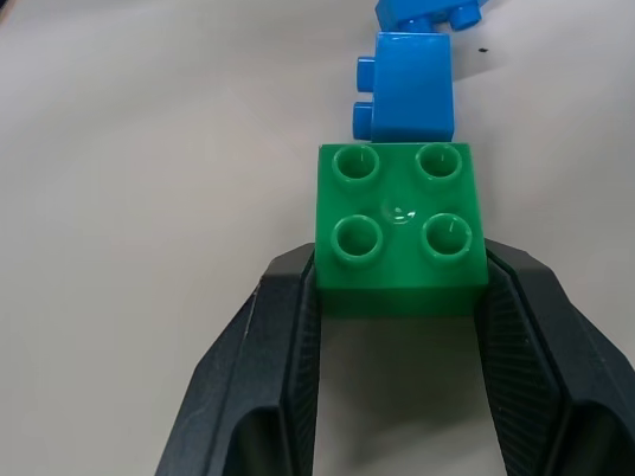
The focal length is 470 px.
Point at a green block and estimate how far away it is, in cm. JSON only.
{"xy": [398, 223], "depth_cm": 8.4}
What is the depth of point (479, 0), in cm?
12.9
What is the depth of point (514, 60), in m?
0.132
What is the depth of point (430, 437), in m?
0.085
